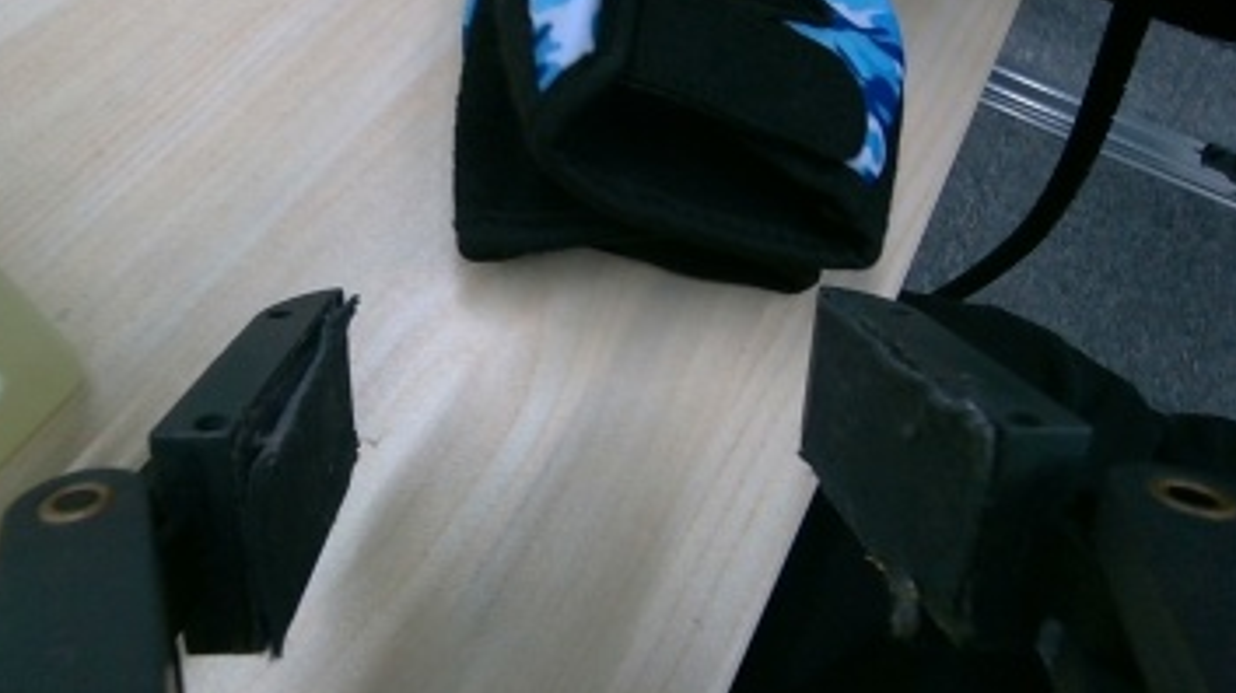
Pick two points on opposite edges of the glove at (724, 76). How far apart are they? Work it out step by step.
Real span ≈ 8.5 cm
Opposite edges: (464, 72), (902, 79)
Span in pixels = √((902 − 464)² + (79 − 72)²) = 438 px
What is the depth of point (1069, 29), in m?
1.334
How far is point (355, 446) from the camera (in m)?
0.098
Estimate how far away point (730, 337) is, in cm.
14.3
